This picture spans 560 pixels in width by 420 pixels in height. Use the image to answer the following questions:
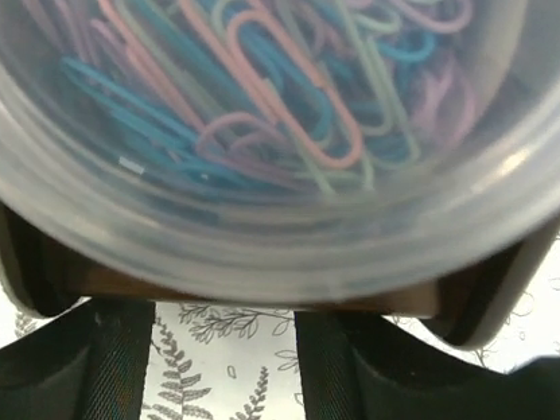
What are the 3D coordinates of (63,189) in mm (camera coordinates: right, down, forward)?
(-27, -3, 64)

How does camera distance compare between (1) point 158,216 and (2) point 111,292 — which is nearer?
(1) point 158,216

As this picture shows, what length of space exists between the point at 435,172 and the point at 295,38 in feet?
0.080

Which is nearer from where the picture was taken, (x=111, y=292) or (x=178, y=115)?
(x=178, y=115)

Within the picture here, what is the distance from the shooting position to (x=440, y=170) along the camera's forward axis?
0.069 m

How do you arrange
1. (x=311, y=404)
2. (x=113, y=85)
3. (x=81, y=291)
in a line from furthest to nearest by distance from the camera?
(x=311, y=404), (x=81, y=291), (x=113, y=85)

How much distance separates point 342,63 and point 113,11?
2.9 cm

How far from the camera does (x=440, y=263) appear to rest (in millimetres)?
68

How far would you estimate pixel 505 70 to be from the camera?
6.8 centimetres

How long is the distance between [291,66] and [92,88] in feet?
0.083

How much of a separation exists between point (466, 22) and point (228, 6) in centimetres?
3.0

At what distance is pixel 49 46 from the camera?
0.062 metres

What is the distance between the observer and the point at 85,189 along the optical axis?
0.064 metres

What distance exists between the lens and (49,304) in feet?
0.294

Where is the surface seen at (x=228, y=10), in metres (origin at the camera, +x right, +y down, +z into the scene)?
(-0.006, -0.025, 0.065)

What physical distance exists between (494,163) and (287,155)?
26 millimetres

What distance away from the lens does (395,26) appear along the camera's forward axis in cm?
6.8

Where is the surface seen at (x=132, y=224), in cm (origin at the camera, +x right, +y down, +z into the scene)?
(-1.9, 0.2, 6.5)

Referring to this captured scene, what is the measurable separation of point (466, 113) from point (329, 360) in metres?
0.048

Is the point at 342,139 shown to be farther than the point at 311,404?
No

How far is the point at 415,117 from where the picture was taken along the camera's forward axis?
69 millimetres

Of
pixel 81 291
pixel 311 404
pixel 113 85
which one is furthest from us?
pixel 311 404

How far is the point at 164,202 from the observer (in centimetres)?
6.6
